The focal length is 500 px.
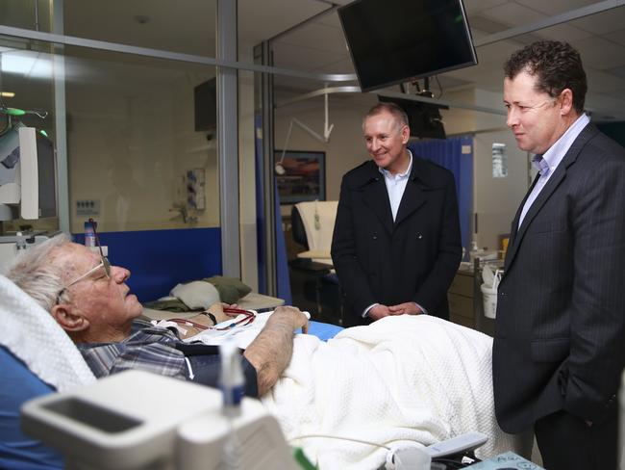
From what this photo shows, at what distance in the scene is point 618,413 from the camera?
128 centimetres

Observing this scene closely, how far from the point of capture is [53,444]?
527 millimetres

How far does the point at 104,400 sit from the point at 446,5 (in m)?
2.51

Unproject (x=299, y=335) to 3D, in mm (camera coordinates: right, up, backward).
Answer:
(-42, -328, -1620)

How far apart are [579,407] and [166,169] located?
2.52 m

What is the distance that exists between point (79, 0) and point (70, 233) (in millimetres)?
1273

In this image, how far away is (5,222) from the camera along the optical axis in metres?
2.32

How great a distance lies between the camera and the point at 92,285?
4.37 ft

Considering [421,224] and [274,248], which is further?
[274,248]

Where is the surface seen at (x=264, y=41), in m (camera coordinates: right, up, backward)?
(-0.39, 1.58, -4.08)

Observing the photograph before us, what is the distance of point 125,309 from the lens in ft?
4.58

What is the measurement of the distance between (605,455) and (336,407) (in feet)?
2.32

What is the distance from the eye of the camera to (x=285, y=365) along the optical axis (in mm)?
1365

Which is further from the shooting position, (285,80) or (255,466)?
(285,80)

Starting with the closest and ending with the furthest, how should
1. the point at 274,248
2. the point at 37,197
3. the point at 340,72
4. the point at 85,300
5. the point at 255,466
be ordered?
the point at 255,466 → the point at 85,300 → the point at 37,197 → the point at 274,248 → the point at 340,72

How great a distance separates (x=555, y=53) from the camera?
130 cm

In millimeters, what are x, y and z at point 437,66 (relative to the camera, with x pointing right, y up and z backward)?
(672, 905, -2678)

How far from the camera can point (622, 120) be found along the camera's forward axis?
26.2ft

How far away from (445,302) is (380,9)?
5.31ft

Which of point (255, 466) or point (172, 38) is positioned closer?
point (255, 466)

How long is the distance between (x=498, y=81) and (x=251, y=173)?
152 inches

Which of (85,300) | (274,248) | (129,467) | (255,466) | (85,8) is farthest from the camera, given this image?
(274,248)

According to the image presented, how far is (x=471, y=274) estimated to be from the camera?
4.13 m
